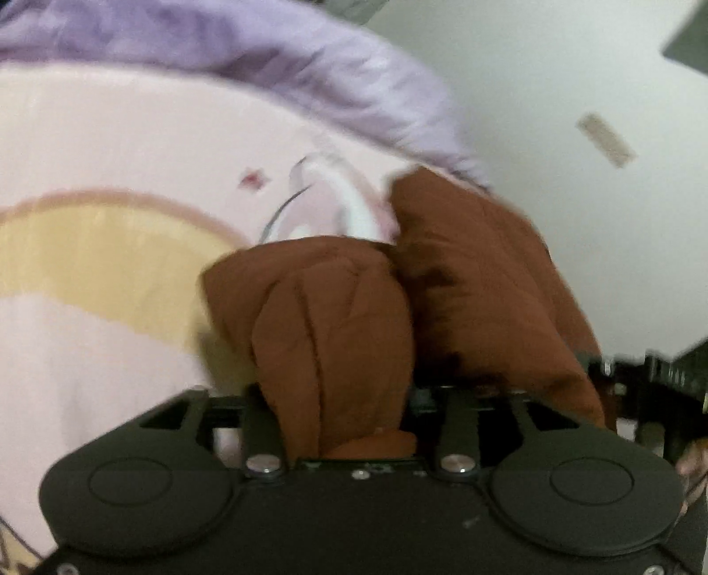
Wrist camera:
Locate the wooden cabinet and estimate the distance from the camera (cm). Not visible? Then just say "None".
None
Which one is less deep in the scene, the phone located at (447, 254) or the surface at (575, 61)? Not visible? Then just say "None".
None
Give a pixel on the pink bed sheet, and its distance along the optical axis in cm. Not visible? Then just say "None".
(111, 155), 17.0 centimetres
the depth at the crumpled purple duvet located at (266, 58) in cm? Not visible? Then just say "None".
33.0 centimetres
